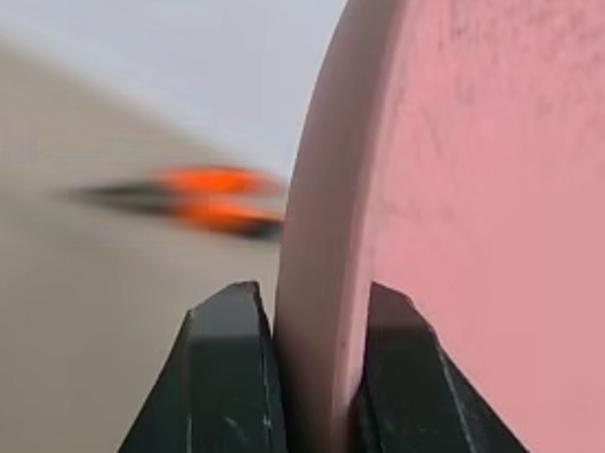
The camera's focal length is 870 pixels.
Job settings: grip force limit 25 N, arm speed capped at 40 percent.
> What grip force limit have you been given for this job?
My grip force limit is 25 N.
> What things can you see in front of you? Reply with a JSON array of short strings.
["pink object with a curved rim", "blurry orange and black object", "dark gripper fingers", "light-coloured surface"]
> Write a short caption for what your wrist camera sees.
A dark two-fingered gripper straddles the edge of a pink object, with a blurry orange and black item behind it.
> How far is the pink plate at <562, 317> from where the picture was taken, in m? No need to be exact. Answer in a sentence.
The depth of the pink plate at <562, 317> is 0.17 meters.
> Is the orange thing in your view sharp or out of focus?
Out of focus
